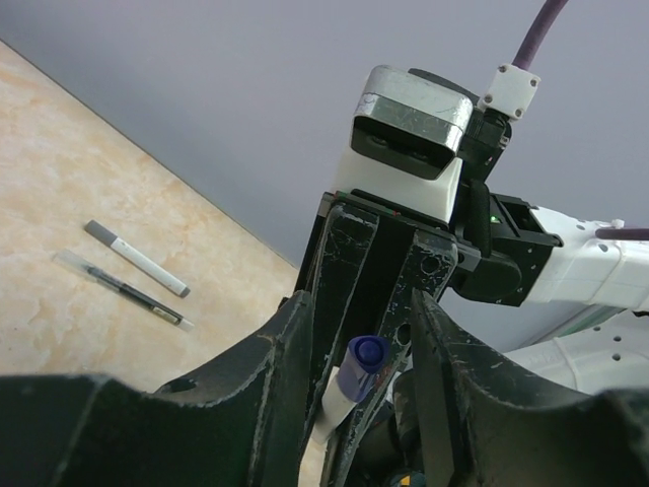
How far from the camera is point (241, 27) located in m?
0.601

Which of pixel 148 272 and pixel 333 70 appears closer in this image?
pixel 148 272

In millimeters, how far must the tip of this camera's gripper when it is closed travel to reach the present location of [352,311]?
59

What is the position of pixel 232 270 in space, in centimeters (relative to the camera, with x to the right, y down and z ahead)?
(-11.7, 3.4, 57.6)

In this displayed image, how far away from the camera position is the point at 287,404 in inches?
3.70

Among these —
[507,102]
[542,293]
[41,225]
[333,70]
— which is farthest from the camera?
[333,70]

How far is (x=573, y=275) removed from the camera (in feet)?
0.981

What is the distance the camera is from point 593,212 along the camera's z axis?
0.630 m

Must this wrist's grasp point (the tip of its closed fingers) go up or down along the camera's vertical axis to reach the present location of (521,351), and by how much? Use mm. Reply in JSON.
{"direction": "down", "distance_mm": 86}

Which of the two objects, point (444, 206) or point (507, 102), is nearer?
point (507, 102)

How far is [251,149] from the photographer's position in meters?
0.680

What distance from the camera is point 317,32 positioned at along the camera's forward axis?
585 millimetres

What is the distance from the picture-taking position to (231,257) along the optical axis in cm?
59.0

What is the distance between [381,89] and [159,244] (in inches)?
16.69

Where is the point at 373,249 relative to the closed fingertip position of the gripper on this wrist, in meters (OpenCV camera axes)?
(0.010, -0.017, 0.049)

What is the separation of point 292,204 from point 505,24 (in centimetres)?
39.5

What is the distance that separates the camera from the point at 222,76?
63.6 cm

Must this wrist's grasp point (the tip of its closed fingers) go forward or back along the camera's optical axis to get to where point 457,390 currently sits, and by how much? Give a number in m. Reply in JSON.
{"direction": "back", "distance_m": 0.077}

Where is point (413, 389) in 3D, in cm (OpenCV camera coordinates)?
(8.9, 14.5, 43.0)

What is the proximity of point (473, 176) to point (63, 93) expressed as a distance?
56.0cm

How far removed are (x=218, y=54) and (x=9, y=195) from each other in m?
0.322

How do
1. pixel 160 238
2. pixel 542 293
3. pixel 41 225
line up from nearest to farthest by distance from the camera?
pixel 542 293 < pixel 41 225 < pixel 160 238

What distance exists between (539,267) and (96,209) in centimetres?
45.1

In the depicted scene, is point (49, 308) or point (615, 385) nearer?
point (615, 385)

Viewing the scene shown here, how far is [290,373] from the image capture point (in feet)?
0.320

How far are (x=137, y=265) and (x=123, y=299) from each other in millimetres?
47

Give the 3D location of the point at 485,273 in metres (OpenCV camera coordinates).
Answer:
(0.104, 0.019, 0.275)
